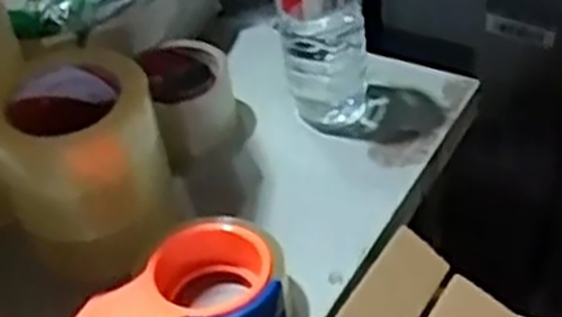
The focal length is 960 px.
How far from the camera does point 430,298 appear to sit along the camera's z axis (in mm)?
687

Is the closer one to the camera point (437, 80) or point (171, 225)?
point (171, 225)

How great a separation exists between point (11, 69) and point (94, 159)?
0.106 m

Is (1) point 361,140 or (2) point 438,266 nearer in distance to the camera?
(2) point 438,266

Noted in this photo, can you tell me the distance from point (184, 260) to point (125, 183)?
70mm

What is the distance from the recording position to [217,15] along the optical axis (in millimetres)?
949

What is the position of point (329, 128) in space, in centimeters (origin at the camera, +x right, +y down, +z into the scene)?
(4.0, -2.5, 79.1)

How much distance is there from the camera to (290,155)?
778 millimetres

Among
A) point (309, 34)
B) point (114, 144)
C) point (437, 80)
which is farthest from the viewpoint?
point (437, 80)

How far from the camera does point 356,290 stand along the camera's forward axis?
67.5 cm

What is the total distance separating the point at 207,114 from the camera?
2.626 feet

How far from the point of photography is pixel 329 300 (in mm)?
669

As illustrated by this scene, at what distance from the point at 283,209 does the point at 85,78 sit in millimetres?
176

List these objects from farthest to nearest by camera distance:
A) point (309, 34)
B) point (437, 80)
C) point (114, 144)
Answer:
1. point (437, 80)
2. point (309, 34)
3. point (114, 144)

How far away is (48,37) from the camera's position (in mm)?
775

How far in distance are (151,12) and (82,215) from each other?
209 millimetres

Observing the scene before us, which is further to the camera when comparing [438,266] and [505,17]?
[505,17]

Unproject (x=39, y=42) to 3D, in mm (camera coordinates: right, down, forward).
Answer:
(-188, -91, 761)

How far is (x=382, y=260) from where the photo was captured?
681 millimetres

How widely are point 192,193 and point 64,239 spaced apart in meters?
0.112

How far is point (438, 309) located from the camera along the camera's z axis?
2.197 feet

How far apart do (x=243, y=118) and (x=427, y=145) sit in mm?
160

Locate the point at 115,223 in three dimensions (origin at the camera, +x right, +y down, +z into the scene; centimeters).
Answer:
(-11.7, 4.6, 68.9)
